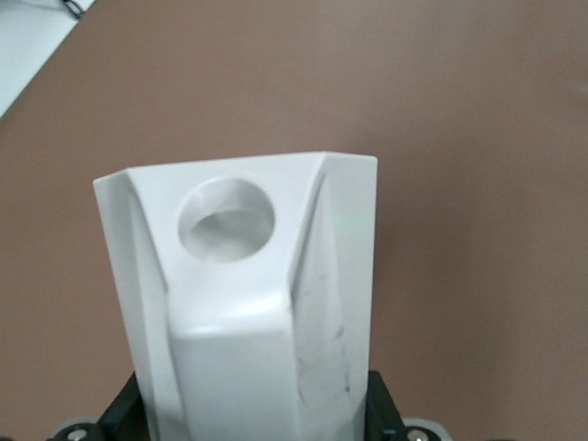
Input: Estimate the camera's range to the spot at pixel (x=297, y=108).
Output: 671 millimetres
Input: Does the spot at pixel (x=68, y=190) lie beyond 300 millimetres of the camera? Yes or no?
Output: Yes
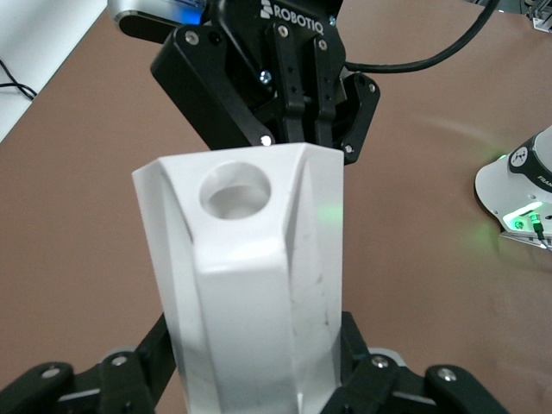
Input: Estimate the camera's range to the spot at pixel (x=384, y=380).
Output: 101 millimetres
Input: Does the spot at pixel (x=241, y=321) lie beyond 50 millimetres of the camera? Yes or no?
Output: Yes
